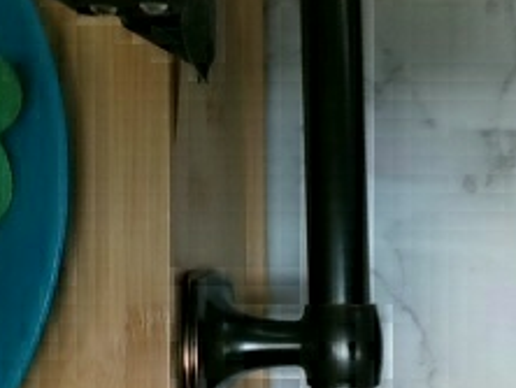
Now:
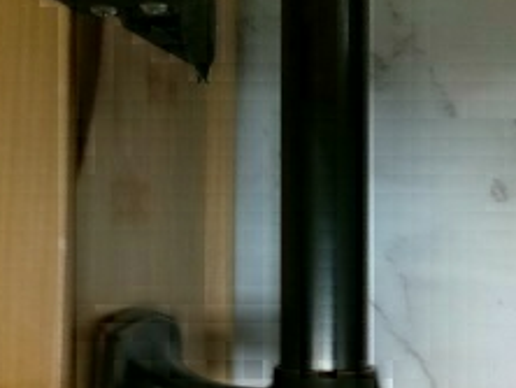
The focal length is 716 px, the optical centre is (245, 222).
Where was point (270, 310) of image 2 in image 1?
[299, 276]
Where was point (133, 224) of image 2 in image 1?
[202, 208]
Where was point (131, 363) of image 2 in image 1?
[208, 302]
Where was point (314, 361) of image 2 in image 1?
[332, 298]
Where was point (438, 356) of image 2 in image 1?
[426, 312]
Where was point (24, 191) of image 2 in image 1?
[143, 182]
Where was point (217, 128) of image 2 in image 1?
[252, 141]
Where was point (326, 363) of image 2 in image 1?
[341, 300]
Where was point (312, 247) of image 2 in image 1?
[329, 220]
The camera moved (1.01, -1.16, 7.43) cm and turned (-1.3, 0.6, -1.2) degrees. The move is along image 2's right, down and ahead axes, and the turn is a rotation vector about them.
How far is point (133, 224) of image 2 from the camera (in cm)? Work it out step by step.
Same point in image 1: (202, 208)
Lens distortion: small
With the camera's turn undone = (202, 208) rotated by (1.3, -0.6, 1.2) degrees = (195, 191)
Disparity in x = 195 - 133 = 62 px
Pixels from centre = 195 - 245 = -50 px
Depth = (focal length * move right - pixels from centre * move ahead) / disparity = (716 * 1.01 - (-50) * 7.43) / 62 = (723.16 - (-371.5)) / 62 = 1094.66 / 62 = 17.7 cm
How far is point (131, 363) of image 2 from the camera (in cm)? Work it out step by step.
Same point in image 1: (208, 302)
Lens distortion: small
With the camera's turn undone = (208, 302) rotated by (1.3, -0.6, 1.2) degrees = (199, 285)
Disparity in y = 285 - 363 = -78 px
Pixels from centre = 285 - 222 = 63 px
Depth = (focal length * move down - pixels from centre * move ahead) / disparity = (716 * (-1.16) - 63 * 7.43) / (-78) = (-830.56 - 468.09) / (-78) = -1298.65 / (-78) = 16.6 cm
